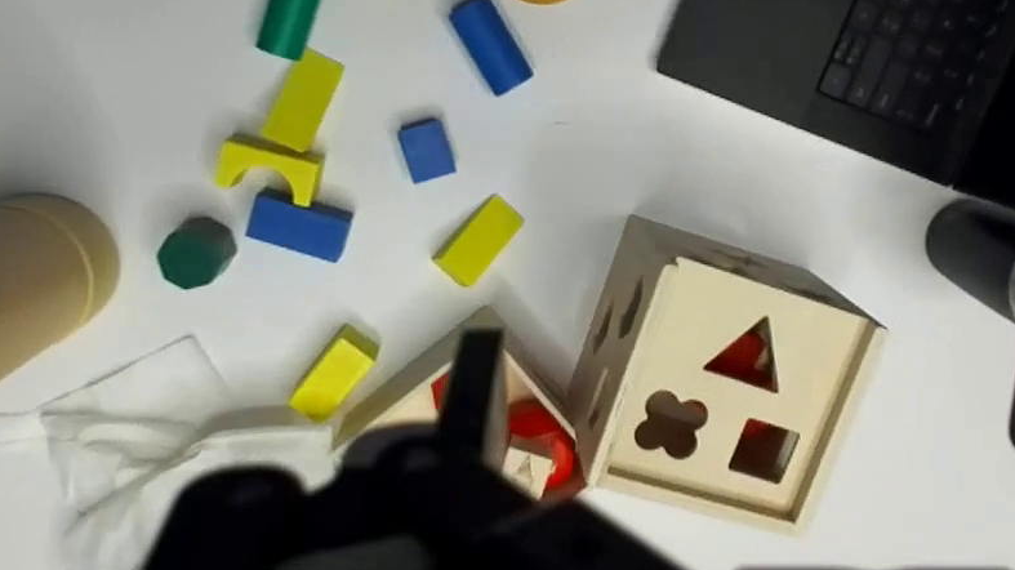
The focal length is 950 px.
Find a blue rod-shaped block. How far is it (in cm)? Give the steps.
Pixel: (484, 32)
Opposite edges: (464, 0), (515, 86)
Apparent size = √((515 - 464)² + (86 - 0)²) = 100 px
Actual size ≈ 6.2 cm
Distance from the camera = focal length × actual size / apparent size = 950 × 6.2 / 100 = 58.9 cm
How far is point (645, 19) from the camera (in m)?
0.64
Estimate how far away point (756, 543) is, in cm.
74.2
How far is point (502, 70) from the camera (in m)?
0.61
